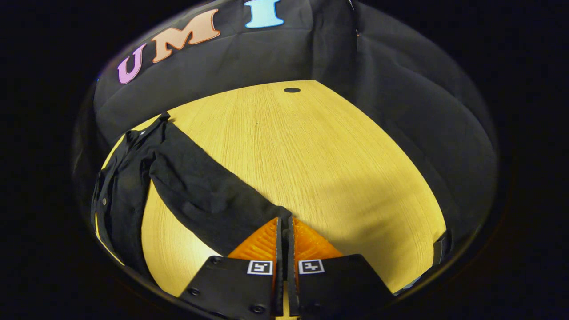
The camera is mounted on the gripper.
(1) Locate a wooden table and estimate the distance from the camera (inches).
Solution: (320, 151), 8.7 inches
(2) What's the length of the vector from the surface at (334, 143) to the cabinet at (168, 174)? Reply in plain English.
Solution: No cabinet in view, so I can't say.
